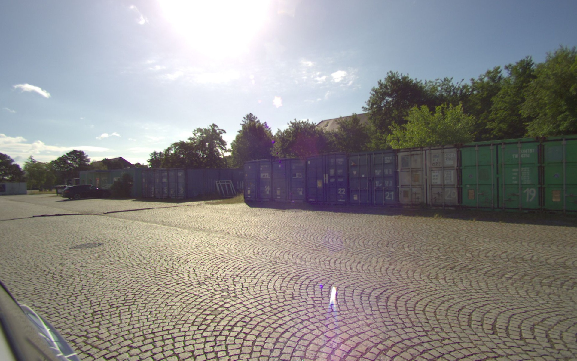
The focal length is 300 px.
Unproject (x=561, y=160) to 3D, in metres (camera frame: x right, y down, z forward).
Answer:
(9.11, -0.61, 9.84)

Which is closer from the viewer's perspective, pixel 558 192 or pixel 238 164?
pixel 558 192

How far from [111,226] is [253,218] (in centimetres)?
492

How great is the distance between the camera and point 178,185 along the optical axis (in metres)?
24.8

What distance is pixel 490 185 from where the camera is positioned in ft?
36.4

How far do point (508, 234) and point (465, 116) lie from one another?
12.2 m

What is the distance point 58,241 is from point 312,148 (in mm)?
33082

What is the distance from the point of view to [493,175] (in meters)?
11.0

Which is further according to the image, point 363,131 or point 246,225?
point 363,131

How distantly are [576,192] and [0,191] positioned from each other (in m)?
85.0

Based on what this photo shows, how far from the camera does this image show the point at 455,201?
38.7 ft

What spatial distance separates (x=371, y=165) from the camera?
14045 mm

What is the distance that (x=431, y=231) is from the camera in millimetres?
7836

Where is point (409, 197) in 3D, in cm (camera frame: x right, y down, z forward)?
(543, 76, 1296)

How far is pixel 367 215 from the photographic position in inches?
441

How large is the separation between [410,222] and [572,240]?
3619mm

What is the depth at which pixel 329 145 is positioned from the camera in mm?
40050

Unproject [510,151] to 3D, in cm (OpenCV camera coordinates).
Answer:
(807, -97, 1068)

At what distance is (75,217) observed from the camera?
14.1 metres

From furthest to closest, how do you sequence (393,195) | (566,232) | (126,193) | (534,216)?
1. (126,193)
2. (393,195)
3. (534,216)
4. (566,232)

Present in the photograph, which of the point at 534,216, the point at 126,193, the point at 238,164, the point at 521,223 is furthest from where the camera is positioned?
the point at 238,164

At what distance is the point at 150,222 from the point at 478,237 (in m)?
10.9

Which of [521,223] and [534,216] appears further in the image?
[534,216]
